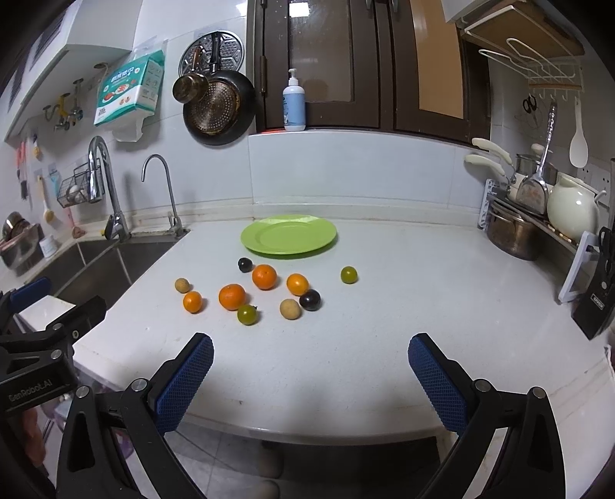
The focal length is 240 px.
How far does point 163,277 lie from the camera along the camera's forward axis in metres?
0.414

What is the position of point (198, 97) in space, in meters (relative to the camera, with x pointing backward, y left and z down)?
(-0.456, 0.293, -0.438)

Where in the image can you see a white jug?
[572,211]

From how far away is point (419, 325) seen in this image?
0.983 ft

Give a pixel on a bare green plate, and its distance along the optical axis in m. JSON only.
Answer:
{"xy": [288, 239], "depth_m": 0.536}

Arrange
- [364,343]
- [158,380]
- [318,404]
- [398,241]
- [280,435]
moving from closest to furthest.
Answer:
[158,380]
[280,435]
[318,404]
[364,343]
[398,241]

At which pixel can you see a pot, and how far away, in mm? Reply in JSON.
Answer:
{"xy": [513, 234], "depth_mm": 444}

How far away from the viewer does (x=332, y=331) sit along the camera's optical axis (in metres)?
0.301

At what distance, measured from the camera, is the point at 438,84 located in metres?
0.487

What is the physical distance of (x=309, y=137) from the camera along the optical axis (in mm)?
560

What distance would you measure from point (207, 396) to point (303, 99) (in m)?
0.667

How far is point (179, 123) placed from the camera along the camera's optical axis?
540 millimetres

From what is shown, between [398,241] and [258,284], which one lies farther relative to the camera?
[398,241]

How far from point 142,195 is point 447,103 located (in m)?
1.064

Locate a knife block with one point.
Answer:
[593, 307]

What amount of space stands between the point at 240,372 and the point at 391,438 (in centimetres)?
18.0

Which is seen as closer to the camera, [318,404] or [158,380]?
[158,380]

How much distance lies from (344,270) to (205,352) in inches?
12.34

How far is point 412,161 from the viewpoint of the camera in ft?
1.854

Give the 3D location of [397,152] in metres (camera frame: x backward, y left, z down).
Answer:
(-0.558, -0.235, -0.303)

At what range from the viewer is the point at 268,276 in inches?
14.41
